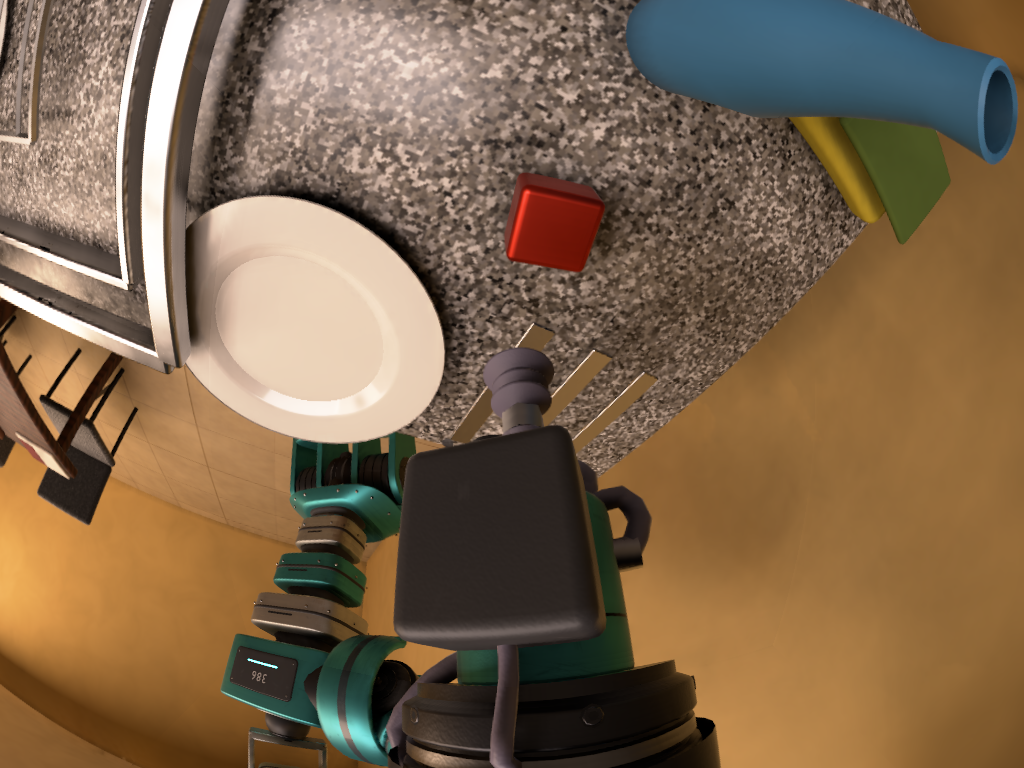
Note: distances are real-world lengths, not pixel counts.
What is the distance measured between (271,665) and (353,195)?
0.58m

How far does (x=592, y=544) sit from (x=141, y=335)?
37.3 cm

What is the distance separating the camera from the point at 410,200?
0.22 meters

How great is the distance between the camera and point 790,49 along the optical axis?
2.47 inches

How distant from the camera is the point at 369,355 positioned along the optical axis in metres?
0.31

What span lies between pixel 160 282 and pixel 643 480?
0.83 metres

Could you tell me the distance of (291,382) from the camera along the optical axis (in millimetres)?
322

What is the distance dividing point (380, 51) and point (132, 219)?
0.22 meters

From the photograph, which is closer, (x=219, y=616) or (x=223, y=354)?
(x=223, y=354)

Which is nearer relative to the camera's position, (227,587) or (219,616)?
(219,616)

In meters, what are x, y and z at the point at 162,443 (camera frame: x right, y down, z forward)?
(-2.476, 0.422, 1.921)

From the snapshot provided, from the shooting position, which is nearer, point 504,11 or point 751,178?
point 504,11

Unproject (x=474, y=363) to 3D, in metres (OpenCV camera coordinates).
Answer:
(-0.032, -0.017, 0.327)

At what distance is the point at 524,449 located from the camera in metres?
0.06

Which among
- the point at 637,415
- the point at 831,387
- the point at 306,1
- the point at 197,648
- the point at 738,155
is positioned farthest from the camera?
the point at 197,648

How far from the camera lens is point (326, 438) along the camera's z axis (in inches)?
14.40

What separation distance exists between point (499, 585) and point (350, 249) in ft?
0.76

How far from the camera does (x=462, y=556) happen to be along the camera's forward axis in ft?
0.18

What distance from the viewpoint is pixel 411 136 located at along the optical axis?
0.19 metres

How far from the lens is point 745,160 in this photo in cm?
20.0

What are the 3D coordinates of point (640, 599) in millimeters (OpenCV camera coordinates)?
(254, 427, 654)

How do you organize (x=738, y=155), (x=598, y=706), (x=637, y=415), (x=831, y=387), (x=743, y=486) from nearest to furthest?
1. (x=598, y=706)
2. (x=738, y=155)
3. (x=637, y=415)
4. (x=831, y=387)
5. (x=743, y=486)

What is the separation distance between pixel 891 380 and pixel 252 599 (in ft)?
13.82
